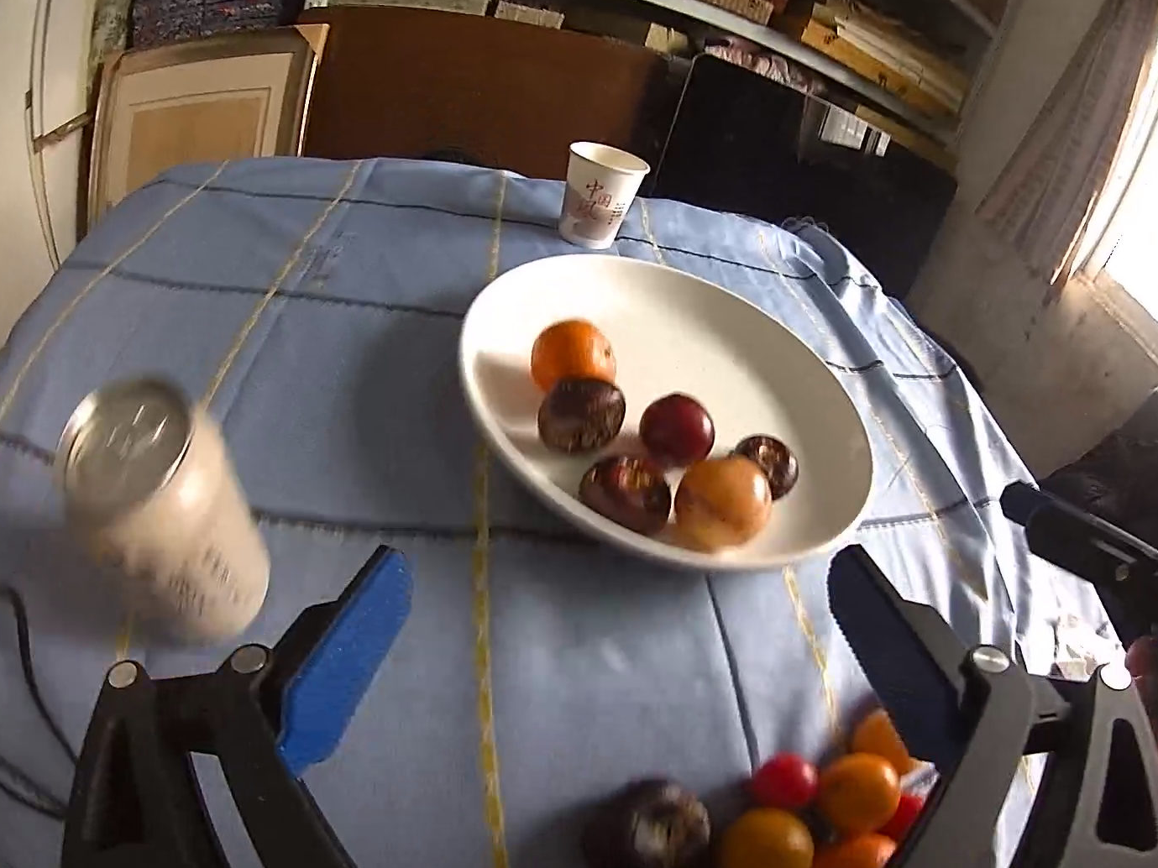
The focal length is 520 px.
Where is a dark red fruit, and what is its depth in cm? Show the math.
Location: (675, 426)
Endpoints: (645, 446), (708, 414)
Size in pixels = √((708 − 645)² + (446 − 414)²) = 71 px
Actual size ≈ 3.5 cm
Depth = focal length × actual size / size in pixels = 520 × 3.5 / 71 = 25.6 cm
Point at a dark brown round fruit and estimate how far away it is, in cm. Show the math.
Location: (582, 414)
Endpoints: (537, 415), (624, 415)
Size in pixels = 624 − 537 = 87 px
Actual size ≈ 4.1 cm
Depth = focal length × actual size / size in pixels = 520 × 4.1 / 87 = 24.5 cm
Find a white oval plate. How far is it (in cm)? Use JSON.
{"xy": [679, 335], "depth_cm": 37.7}
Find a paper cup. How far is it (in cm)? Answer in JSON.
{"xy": [605, 175], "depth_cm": 39.9}
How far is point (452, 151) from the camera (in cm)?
105.7
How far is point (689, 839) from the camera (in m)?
0.131
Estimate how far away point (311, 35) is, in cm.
75.5
